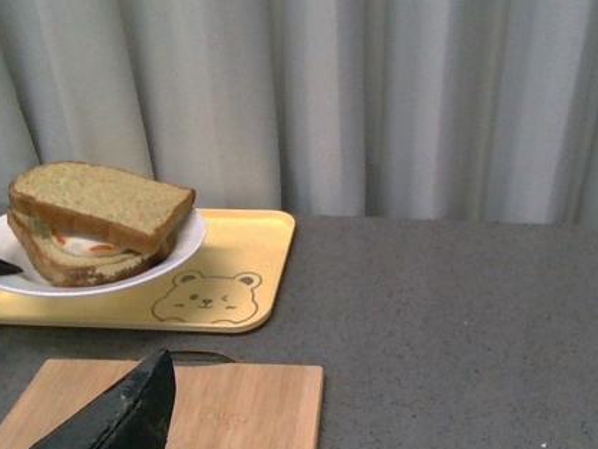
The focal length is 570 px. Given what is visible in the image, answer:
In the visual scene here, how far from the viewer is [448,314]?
0.542 meters

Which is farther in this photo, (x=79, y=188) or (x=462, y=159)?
(x=462, y=159)

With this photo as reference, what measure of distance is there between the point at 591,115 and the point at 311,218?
36.2 cm

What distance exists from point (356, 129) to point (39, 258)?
1.212 feet

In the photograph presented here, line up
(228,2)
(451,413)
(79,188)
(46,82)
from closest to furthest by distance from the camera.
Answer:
(451,413), (79,188), (228,2), (46,82)

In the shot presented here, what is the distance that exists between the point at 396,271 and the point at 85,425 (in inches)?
21.73

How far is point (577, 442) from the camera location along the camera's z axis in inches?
15.82

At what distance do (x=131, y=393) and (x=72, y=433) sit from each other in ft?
0.033

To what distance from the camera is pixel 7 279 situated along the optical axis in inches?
19.29

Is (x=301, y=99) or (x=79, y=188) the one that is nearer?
(x=79, y=188)

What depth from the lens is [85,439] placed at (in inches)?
3.05

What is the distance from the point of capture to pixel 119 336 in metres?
0.550

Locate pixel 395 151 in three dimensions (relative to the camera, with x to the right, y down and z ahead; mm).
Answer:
(122, -92, 713)

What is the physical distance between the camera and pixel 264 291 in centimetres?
58.8

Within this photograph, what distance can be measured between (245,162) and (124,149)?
14.9 cm

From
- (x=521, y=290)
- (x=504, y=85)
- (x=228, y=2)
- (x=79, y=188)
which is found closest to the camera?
(x=79, y=188)

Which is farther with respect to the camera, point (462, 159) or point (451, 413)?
point (462, 159)

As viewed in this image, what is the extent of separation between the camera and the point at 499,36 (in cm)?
63.5

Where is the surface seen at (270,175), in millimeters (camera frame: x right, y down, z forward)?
(-35, -61, 728)

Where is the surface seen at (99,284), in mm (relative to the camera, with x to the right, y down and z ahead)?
(-162, 50, 482)

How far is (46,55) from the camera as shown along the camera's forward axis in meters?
0.669

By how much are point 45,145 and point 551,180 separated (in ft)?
2.084

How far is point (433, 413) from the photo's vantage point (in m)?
0.436
